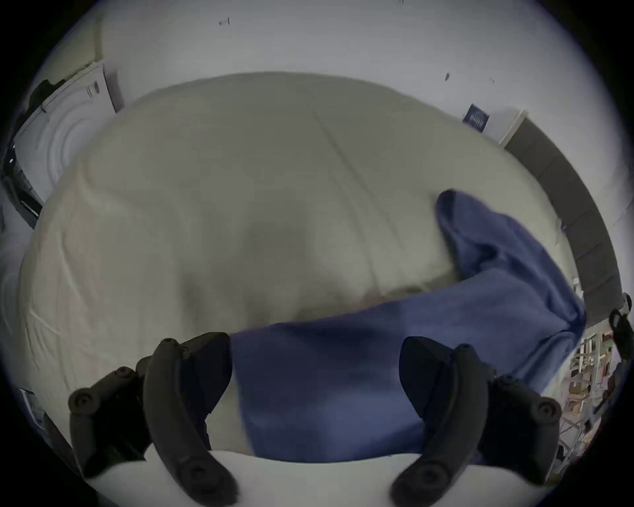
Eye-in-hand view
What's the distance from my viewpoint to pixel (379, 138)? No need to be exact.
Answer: About 22 centimetres.
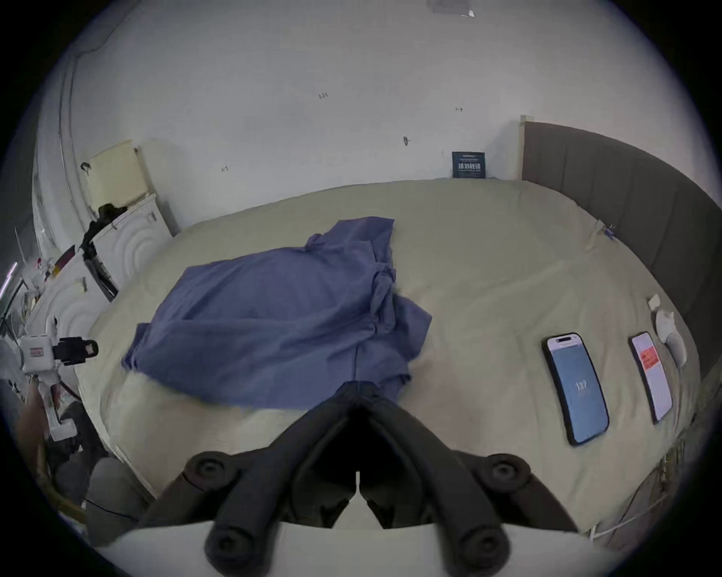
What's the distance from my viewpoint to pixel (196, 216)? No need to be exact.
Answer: About 112 centimetres.
